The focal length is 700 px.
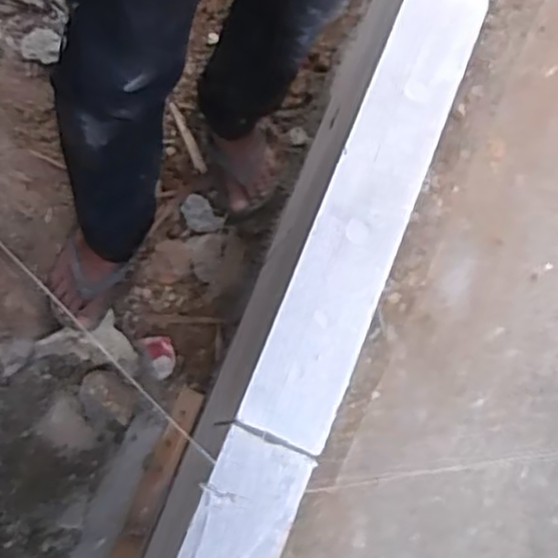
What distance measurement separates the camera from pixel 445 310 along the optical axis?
6.866 feet

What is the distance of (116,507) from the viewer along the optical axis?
1.048m

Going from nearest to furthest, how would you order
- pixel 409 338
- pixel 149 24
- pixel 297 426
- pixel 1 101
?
pixel 149 24 < pixel 297 426 < pixel 1 101 < pixel 409 338

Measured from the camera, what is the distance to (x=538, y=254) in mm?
2169

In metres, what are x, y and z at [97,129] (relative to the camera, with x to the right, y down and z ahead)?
(-0.200, -0.162, 0.761)

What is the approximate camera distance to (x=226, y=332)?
3.720 feet

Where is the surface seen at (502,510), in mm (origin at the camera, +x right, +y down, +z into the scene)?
(621, 656, 2016)

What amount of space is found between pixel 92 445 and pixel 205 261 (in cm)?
34.8

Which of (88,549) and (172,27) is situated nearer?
(172,27)

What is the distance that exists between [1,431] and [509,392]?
5.034ft

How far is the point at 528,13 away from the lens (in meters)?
2.229

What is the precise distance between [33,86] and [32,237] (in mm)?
220

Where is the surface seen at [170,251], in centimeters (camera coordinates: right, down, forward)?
(-17.8, -4.2, 113.1)

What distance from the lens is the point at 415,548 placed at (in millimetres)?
1918

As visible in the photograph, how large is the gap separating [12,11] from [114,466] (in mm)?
687

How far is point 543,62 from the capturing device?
2.213 m

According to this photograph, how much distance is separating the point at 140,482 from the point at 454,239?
1.372 meters

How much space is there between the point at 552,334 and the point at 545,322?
0.042 metres

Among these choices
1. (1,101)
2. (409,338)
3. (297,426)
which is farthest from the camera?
(409,338)

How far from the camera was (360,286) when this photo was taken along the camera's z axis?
792mm

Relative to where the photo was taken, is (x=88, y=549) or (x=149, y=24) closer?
(x=149, y=24)

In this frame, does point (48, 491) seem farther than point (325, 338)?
Yes

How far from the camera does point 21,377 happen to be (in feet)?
3.439
